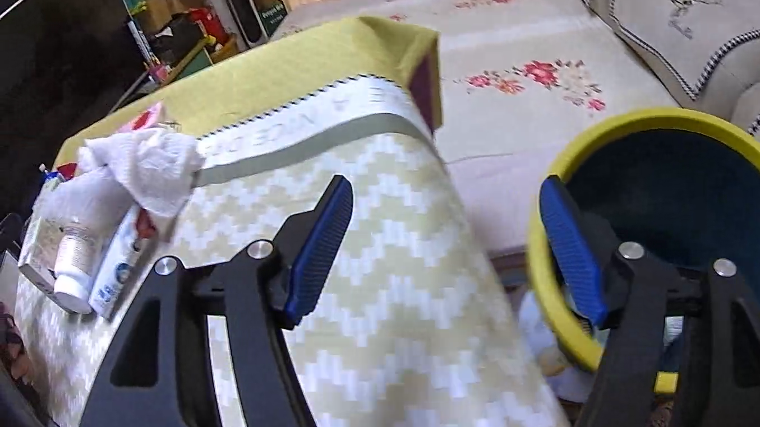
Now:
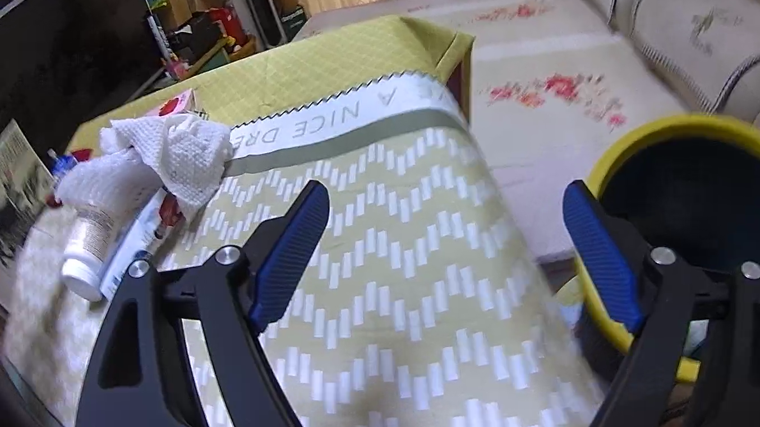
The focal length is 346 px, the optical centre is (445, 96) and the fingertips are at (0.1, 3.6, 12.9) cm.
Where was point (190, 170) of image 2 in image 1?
[160, 184]
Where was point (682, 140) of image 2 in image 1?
[651, 132]
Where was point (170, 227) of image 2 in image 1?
[146, 240]
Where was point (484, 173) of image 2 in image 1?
[435, 176]
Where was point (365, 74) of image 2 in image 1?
[322, 79]
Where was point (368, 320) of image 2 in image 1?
[319, 326]
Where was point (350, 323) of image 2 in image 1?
[304, 329]
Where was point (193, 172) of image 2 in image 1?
[163, 186]
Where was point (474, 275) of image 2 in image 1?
[415, 284]
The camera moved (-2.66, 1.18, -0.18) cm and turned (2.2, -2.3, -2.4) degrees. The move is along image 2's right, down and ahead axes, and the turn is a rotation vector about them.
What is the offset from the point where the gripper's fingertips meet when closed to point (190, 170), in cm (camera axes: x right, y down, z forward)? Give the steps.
Same point in image 1: (160, 184)
Lens distortion: too large to triangulate
Estimated depth ~ 20.7 cm
Right of the camera ~ -19.5 cm
Down from the camera ~ 5.7 cm
Offset = (right, down, depth) - fingertips = (-19.5, 5.7, 20.7) - (0.1, 3.6, 12.9) = (-19.6, 2.1, 7.8) cm
If I closed now, would that point be between the fingertips? no
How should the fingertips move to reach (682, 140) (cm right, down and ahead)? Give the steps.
Same point in image 1: (651, 132)
Lens distortion: too large to triangulate
Estimated depth ~ 25.8 cm
Right of the camera ~ 21.6 cm
Down from the camera ~ 4.1 cm
Offset = (right, down, depth) - fingertips = (21.6, 4.1, 25.8) - (0.1, 3.6, 12.9) = (21.5, 0.5, 12.9) cm
If I closed now, would that point be between the fingertips? no
